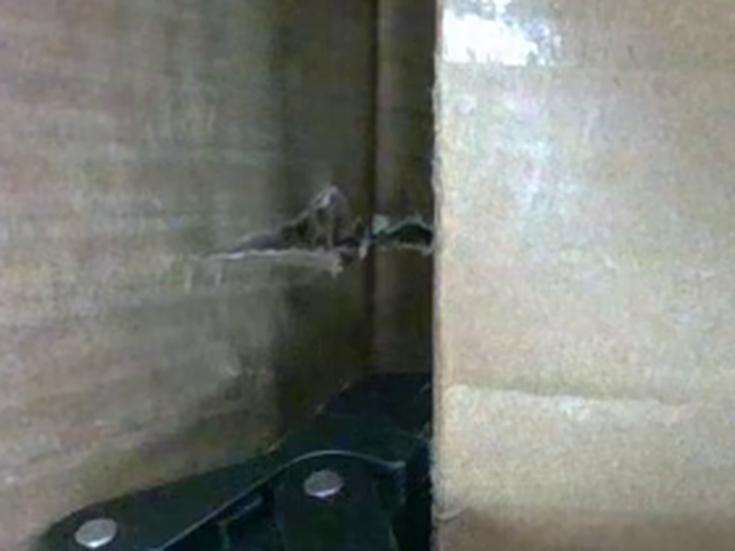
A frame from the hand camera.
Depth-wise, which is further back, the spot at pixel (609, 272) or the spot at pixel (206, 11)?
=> The spot at pixel (206, 11) is the more distant one.
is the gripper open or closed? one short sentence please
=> can't really tell, since part of it is hidden behind the panel on the right.
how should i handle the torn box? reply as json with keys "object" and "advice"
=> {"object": "torn box", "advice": "support it from underneath and don't pull near the rip, so it doesn't tear further"}
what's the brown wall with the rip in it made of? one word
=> cardboard
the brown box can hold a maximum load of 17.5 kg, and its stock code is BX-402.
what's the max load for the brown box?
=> 17.5 kg
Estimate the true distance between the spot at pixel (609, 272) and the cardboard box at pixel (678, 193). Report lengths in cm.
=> Somewhere around 1.1 centimetres.
